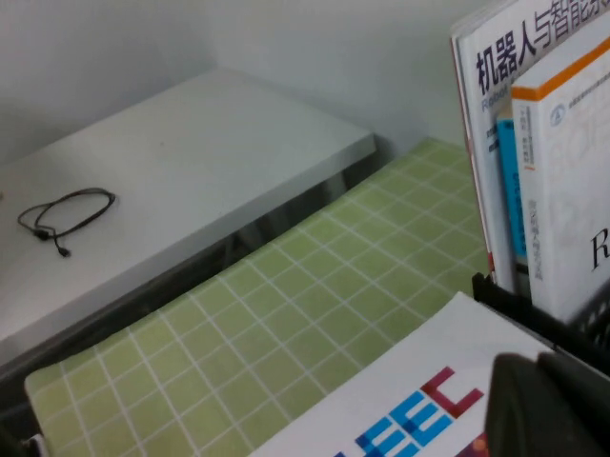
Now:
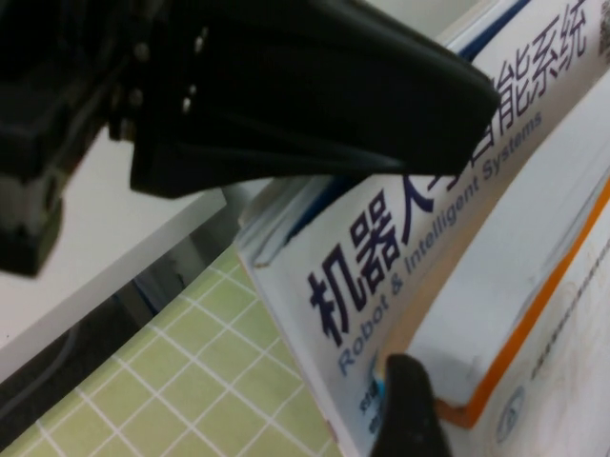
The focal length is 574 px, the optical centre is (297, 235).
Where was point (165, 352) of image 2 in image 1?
[330, 225]
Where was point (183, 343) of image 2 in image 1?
[343, 221]
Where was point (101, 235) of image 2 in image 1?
[289, 156]
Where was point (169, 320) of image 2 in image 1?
[333, 208]
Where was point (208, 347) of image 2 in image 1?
[360, 224]
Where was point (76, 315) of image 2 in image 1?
[268, 205]
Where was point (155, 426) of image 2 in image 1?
[322, 262]
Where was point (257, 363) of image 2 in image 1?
[394, 233]
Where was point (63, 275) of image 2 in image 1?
[262, 178]
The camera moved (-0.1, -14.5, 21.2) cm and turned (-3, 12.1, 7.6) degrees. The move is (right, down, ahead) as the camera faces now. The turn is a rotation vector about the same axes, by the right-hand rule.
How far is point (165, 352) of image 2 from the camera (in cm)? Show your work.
Same point in image 1: (330, 225)
Lens distortion: small
With the camera's turn undone = (330, 225) rotated by (3, -12.1, -7.6) degrees = (205, 198)
Parallax in y = 198 - 352 = -154 px
Pixels from centre = 198 - 235 = -37 px
Depth = (focal length · move down - pixels from centre · move ahead) / parallax = (574 · (-14.5) - (-37) · 21.2) / (-154) = (-8323 - (-784.4)) / (-154) = -7538.6 / (-154) = 49.0 cm
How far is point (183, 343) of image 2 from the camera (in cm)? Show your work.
Same point in image 1: (343, 221)
Lens distortion: small
With the camera's turn undone = (343, 221) rotated by (3, -12.1, -7.6) degrees = (217, 193)
Parallax in y = 193 - 343 = -150 px
Pixels from centre = 193 - 235 = -42 px
Depth = (focal length · move down - pixels from centre · move ahead) / parallax = (574 · (-14.5) - (-42) · 21.2) / (-150) = (-8323 - (-890.4)) / (-150) = -7432.6 / (-150) = 49.6 cm
